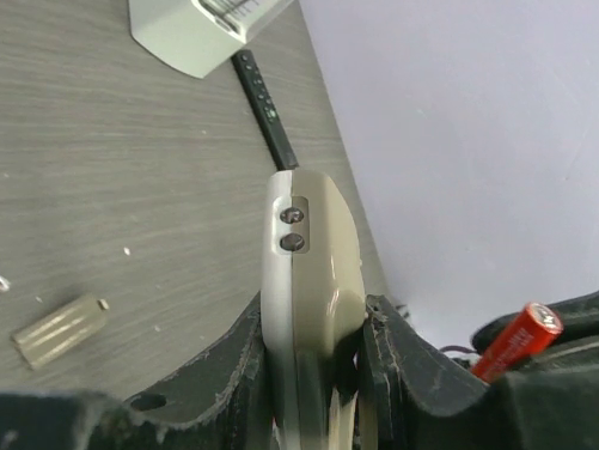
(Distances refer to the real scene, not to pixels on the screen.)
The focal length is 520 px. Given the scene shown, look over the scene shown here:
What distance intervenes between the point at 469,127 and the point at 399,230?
200mm

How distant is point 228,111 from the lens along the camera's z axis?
57.2 centimetres

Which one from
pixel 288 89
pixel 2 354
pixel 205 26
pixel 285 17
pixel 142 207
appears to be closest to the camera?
pixel 2 354

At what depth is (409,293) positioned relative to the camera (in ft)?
2.836

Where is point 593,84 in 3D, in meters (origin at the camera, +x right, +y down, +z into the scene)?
(0.424, -0.202, 0.715)

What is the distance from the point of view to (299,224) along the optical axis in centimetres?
11.3

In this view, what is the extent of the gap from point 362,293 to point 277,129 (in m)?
0.538

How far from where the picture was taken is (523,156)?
766 mm

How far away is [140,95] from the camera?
455 millimetres

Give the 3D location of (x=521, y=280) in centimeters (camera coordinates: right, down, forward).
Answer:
(35.0, 8.7, 78.4)

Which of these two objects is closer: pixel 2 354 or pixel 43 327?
pixel 2 354

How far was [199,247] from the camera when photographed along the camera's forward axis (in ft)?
1.525

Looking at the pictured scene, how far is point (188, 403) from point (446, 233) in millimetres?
799

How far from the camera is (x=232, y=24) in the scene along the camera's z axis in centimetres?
49.2

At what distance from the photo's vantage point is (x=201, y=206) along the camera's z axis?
1.586 feet

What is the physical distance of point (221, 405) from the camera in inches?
2.71

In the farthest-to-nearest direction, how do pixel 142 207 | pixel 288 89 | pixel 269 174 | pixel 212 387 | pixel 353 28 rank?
1. pixel 353 28
2. pixel 288 89
3. pixel 269 174
4. pixel 142 207
5. pixel 212 387

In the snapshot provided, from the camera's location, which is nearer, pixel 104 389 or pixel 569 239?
pixel 104 389

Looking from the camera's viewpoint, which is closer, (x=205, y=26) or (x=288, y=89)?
(x=205, y=26)

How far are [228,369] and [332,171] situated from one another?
0.703 meters

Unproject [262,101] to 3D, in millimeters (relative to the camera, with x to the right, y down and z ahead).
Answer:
(-42, -147, 620)

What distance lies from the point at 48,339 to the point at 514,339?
281mm

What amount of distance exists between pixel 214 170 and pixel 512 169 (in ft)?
1.593
